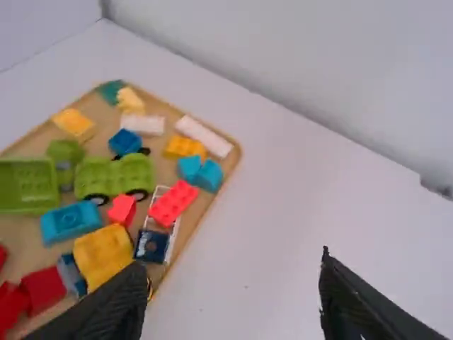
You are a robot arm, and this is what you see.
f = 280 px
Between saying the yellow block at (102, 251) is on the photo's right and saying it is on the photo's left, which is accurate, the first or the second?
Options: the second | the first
the second
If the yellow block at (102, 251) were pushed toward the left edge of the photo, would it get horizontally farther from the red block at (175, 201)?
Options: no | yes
yes
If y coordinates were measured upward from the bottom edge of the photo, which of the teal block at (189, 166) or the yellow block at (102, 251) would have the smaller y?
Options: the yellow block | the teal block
the yellow block
